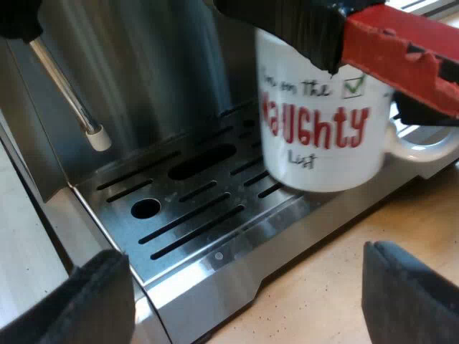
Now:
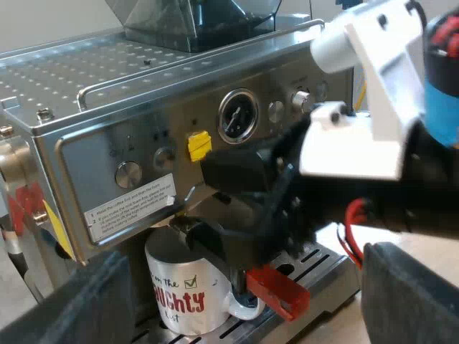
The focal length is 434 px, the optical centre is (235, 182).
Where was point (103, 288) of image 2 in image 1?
on the gripper
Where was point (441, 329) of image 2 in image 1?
on the gripper
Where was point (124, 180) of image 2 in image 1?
out of view
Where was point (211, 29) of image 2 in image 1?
out of view
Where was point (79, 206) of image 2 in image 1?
out of view
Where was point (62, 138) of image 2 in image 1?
out of view
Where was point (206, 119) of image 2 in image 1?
out of view
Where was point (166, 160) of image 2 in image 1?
out of view
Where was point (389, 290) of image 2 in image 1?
on the gripper
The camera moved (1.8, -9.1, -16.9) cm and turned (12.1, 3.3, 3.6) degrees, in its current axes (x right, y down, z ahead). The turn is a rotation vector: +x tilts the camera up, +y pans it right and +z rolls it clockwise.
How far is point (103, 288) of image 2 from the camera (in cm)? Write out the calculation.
Same point in image 1: it moves with the camera, so can't triangulate
Depth ≈ 9.8 cm
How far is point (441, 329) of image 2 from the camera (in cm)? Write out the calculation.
Same point in image 1: it moves with the camera, so can't triangulate
Depth ≈ 7.7 cm
